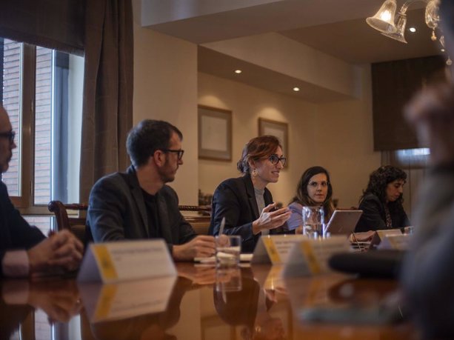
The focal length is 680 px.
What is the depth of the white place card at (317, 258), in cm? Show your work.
Opposite edges: (288, 255), (352, 249)
Real size ~ 13.9 cm
Apparent size = sqrt((352 - 288)**2 + (255 - 249)**2) = 64 px
Depth = focal length * real size / apparent size = 680 * 13.9 / 64 = 147.7 cm
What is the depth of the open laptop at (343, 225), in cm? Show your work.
Opposite edges: (326, 235), (362, 211)
Real size ~ 24.3 cm
Apparent size = sqrt((362 - 326)**2 + (235 - 211)**2) = 43 px
Depth = focal length * real size / apparent size = 680 * 24.3 / 43 = 384.3 cm
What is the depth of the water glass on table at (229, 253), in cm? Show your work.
Opposite edges: (228, 235), (228, 266)
Real size ~ 9.0 cm
Apparent size = 266 - 235 = 31 px
Depth = focal length * real size / apparent size = 680 * 9.0 / 31 = 197.4 cm
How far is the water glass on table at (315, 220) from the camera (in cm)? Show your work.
Opposite edges: (313, 206), (313, 237)
Real size ~ 13.2 cm
Apparent size = 237 - 206 = 31 px
Depth = focal length * real size / apparent size = 680 * 13.2 / 31 = 289.5 cm
